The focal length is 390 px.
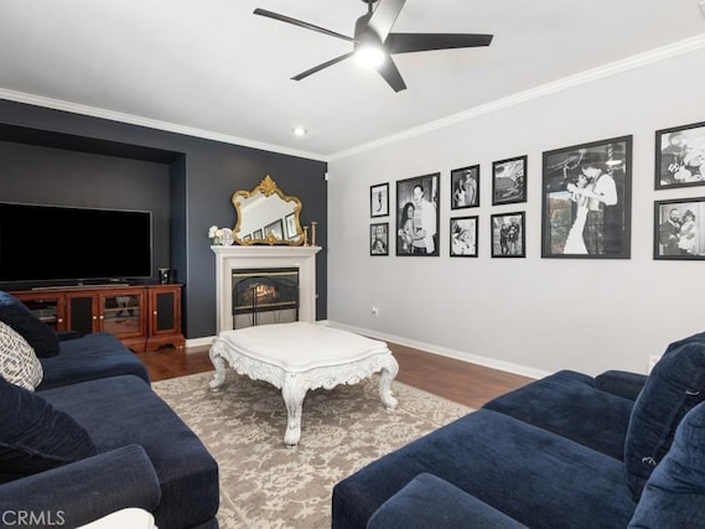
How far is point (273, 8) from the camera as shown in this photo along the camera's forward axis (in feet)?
8.05

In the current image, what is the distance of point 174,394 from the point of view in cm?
316

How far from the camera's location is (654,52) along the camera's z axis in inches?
118

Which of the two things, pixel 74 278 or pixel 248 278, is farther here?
pixel 248 278

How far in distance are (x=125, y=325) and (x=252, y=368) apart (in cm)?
259

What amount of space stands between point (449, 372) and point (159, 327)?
338 cm

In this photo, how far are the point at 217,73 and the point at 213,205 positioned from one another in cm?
200

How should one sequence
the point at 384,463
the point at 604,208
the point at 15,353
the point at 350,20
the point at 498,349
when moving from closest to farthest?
1. the point at 384,463
2. the point at 15,353
3. the point at 350,20
4. the point at 604,208
5. the point at 498,349

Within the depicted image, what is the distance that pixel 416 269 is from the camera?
190 inches

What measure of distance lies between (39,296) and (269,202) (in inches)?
112

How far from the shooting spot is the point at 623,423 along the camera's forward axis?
1.65m

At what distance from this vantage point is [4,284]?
4.11 meters

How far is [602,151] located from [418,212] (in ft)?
6.48

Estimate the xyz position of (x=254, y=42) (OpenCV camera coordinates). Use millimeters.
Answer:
(-714, -1613, 2813)

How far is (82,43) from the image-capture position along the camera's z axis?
2791 millimetres

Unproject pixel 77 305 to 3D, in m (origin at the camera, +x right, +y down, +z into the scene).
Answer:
(-2.94, 0.44, 4.06)

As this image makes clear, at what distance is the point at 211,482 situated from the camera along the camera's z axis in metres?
1.35

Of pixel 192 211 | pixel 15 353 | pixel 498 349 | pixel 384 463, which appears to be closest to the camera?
pixel 384 463

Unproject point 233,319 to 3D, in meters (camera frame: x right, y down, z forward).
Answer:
(-1.59, 0.72, 5.14)

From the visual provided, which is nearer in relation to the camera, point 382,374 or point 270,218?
point 382,374

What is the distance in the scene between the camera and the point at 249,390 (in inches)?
129

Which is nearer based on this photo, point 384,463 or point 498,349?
point 384,463

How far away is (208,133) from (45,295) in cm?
257
